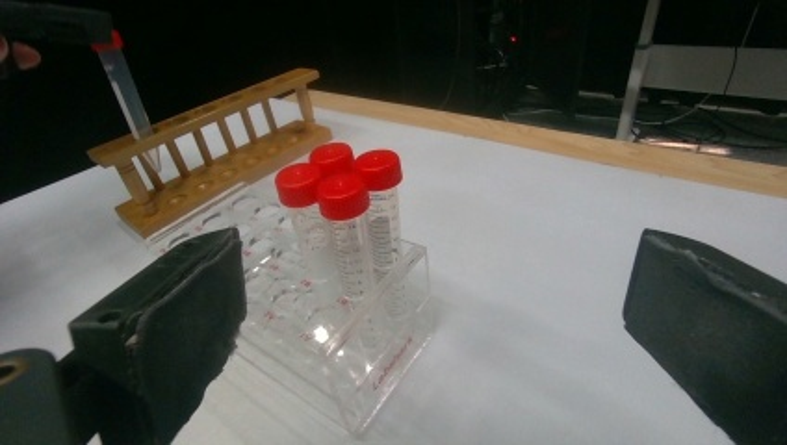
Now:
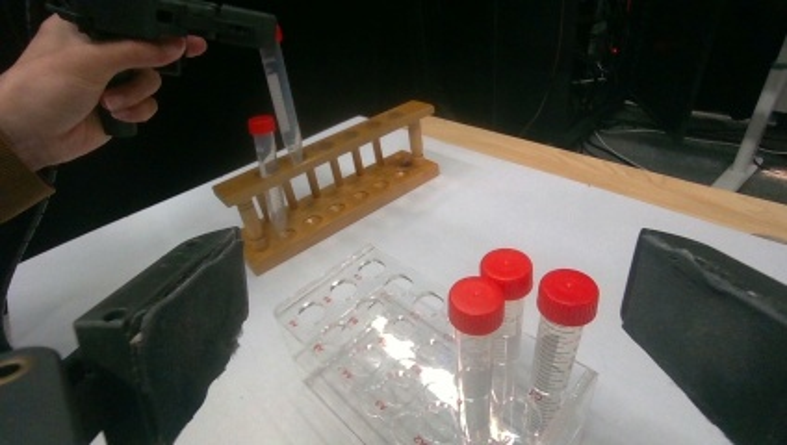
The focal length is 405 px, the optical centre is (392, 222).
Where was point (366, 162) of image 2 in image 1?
[260, 130]
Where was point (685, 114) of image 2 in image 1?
[573, 92]
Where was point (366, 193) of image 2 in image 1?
[260, 158]
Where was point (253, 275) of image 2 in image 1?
[141, 239]
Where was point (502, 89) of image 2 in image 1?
[412, 77]
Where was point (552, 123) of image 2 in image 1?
[461, 107]
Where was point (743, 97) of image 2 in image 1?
[621, 77]
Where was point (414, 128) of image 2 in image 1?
[302, 94]
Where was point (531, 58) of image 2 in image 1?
[436, 45]
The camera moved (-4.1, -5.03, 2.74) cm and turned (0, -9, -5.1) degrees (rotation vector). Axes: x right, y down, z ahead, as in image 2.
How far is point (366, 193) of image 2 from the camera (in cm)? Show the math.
Match in image 1: (260, 158)
Lens distortion: small
Corrected for the turn = (260, 158) rotated by (0, 9, 5.1) degrees = (333, 152)
Shift in y = 152 - 193 = -41 px
Pixels from centre = 152 - 222 = -70 px
Depth = (focal length × move down - pixels from centre × move ahead) / shift = (405 × (-5.03) - (-70) × 2.74) / (-41) = (-2037.15 - (-191.8)) / (-41) = -1845.35 / (-41) = 45.0 cm
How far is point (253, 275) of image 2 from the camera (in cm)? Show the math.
Match in image 1: (141, 239)
Lens distortion: small
Corrected for the turn = (141, 239) rotated by (0, 9, 5.1) degrees = (221, 220)
Shift in y = 220 - 275 = -55 px
Pixels from centre = 220 - 222 = -2 px
Depth = (focal length × move down - pixels from centre × move ahead) / shift = (405 × (-5.03) - (-2) × 2.74) / (-55) = (-2037.15 - (-5.48)) / (-55) = -2031.67 / (-55) = 36.9 cm
